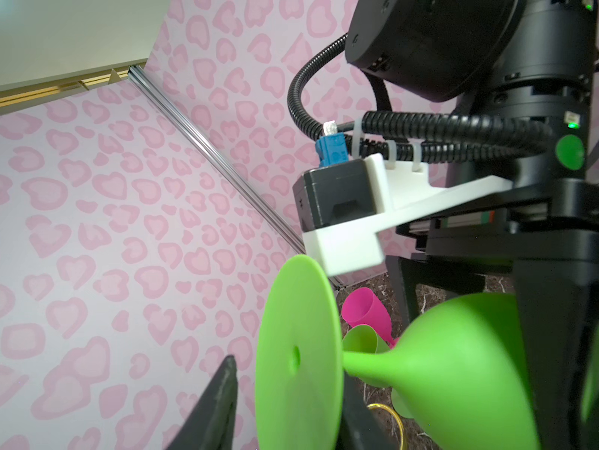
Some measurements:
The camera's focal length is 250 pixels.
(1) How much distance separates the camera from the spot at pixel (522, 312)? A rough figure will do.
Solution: approx. 4 inches
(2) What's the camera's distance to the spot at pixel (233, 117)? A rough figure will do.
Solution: approx. 29 inches
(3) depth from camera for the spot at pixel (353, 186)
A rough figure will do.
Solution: approx. 4 inches
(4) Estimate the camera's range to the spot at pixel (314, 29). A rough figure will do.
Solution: approx. 23 inches
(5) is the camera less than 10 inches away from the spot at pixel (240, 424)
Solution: no
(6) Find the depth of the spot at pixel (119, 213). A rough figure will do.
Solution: approx. 22 inches
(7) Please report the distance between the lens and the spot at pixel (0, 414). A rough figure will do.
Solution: approx. 13 inches
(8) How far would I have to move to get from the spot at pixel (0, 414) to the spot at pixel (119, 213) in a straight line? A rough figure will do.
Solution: approx. 14 inches
